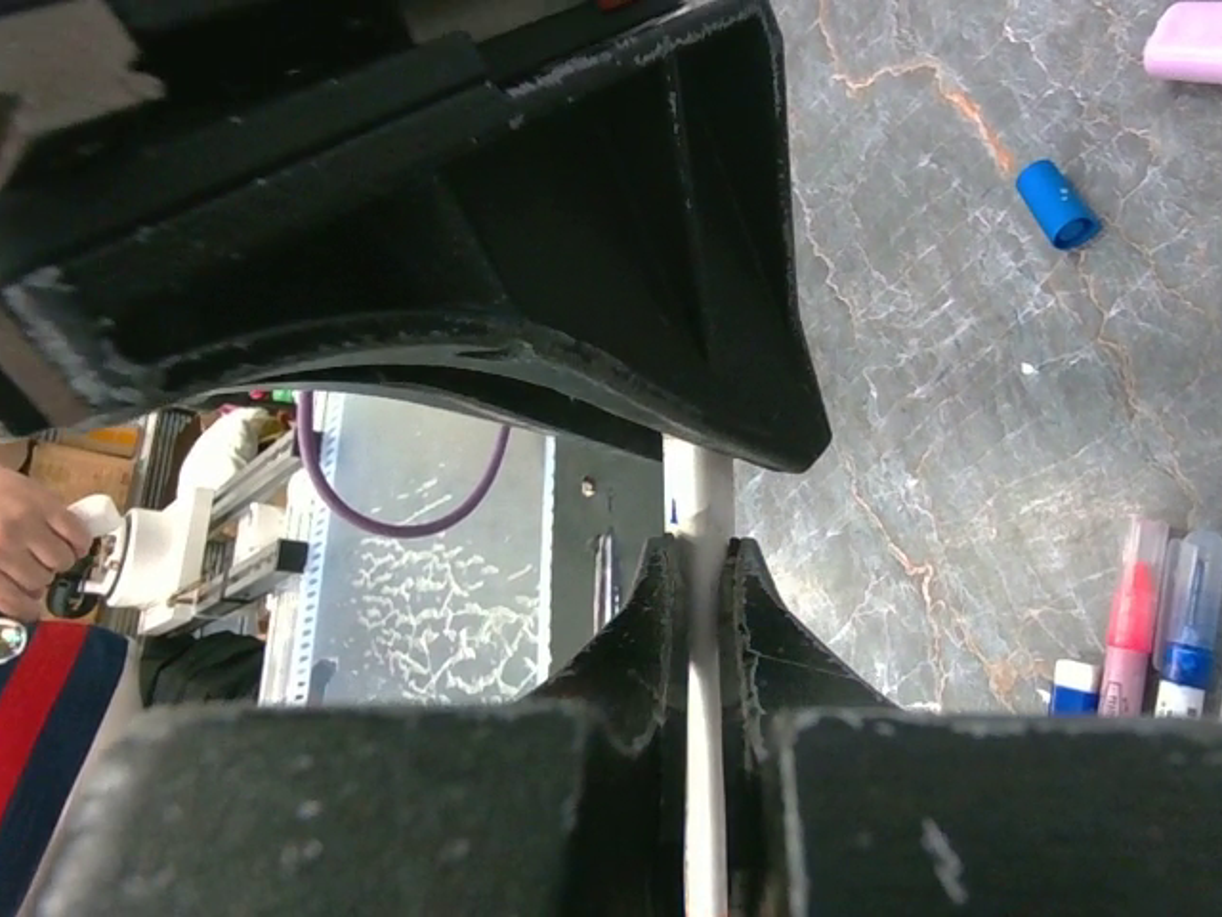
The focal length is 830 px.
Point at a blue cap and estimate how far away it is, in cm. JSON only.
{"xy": [1070, 224], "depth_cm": 27.6}
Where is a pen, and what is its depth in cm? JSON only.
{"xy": [1131, 629], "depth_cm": 23.7}
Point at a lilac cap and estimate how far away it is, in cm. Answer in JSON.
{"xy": [1221, 42], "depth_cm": 24.7}
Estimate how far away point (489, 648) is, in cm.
49.0
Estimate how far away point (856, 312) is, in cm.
35.0
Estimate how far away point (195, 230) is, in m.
0.07
